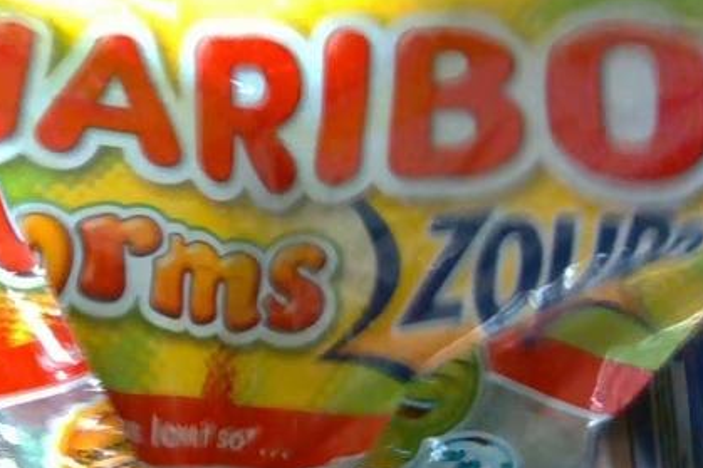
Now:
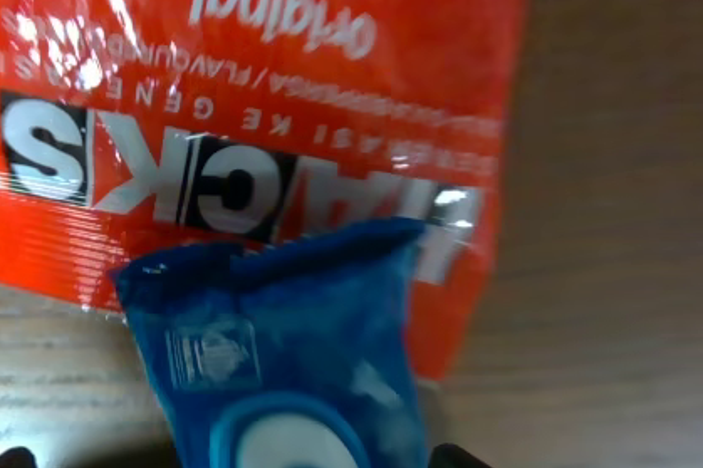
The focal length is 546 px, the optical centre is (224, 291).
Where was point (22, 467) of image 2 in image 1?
on the gripper
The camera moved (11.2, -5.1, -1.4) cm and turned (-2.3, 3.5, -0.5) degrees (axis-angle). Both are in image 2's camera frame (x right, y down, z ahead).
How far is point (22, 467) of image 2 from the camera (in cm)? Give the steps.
Same point in image 1: it moves with the camera, so can't triangulate
Depth ~ 9.0 cm
